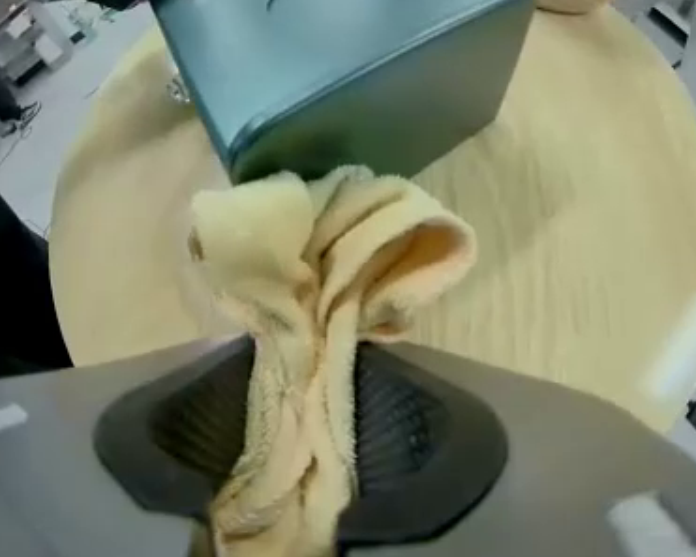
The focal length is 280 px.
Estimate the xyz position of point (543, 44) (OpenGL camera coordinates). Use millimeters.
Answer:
(166, 169, -154)

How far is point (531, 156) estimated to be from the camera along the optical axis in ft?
0.480

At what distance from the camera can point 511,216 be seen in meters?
0.143

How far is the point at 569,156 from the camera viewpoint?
14.1 centimetres

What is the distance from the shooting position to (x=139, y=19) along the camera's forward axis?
1.364 metres

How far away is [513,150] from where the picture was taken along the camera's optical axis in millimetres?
149

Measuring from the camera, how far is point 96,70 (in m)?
1.270

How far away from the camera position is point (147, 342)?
6.00 inches

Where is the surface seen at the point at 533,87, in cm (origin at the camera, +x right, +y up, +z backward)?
(13.6, 12.1, -15.1)

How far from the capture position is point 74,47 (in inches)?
54.14

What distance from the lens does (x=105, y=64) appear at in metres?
1.271
